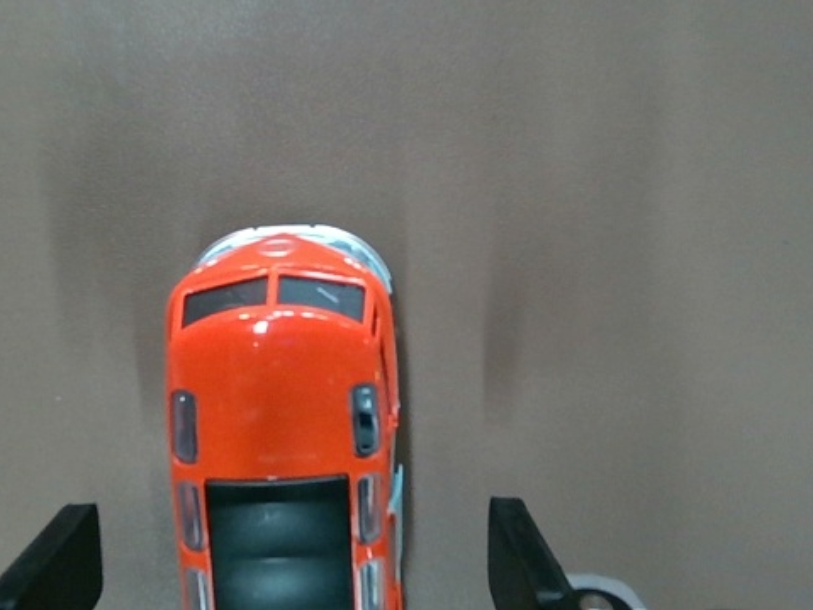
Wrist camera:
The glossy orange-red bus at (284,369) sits 6.0cm from the gripper's fingertips.
